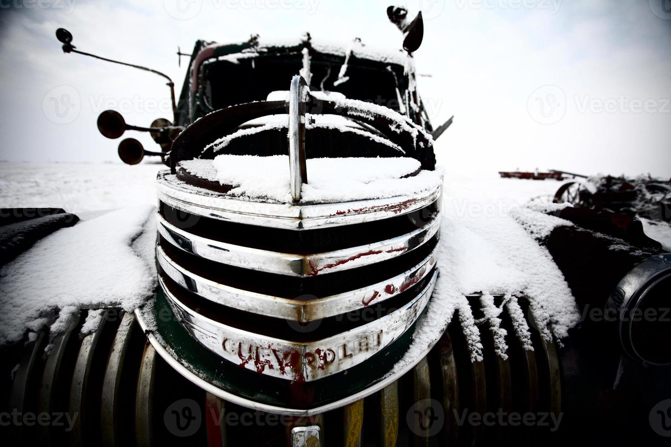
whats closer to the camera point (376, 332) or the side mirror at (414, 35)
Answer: point (376, 332)
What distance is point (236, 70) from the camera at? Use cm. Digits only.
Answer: 138.4
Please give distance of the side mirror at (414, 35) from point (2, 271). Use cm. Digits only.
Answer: 137.2
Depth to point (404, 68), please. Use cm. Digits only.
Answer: 148.8
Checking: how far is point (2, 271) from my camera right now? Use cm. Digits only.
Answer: 86.0
